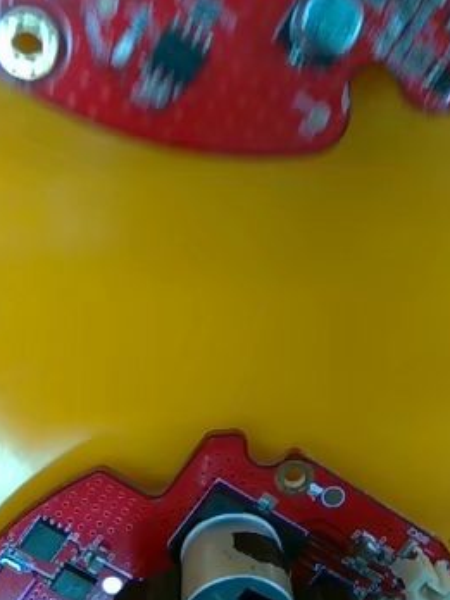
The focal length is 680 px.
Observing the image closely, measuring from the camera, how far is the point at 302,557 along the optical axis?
10.9 cm

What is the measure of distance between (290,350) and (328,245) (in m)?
0.02

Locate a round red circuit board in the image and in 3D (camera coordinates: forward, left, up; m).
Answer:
(50, 580), at (0.105, 0.027, -0.043)

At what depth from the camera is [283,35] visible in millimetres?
71

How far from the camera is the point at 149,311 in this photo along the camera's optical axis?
9.7cm

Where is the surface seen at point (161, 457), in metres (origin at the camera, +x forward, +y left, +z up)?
(0.106, 0.010, -0.024)

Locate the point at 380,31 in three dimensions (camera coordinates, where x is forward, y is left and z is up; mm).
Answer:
(72, -17, 29)

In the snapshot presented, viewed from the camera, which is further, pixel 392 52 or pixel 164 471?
pixel 164 471

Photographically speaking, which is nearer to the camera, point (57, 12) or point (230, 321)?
point (57, 12)

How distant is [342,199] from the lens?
0.09 meters

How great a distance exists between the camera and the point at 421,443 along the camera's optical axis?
110 millimetres

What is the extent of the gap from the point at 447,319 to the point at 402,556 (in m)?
0.04

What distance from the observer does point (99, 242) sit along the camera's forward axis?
9.2 cm

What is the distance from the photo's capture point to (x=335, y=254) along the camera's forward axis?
3.77 inches

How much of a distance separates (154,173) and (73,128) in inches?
0.46

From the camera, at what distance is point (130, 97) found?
0.230 feet

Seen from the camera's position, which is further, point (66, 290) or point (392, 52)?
point (66, 290)

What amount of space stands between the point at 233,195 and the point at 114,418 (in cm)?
3.8
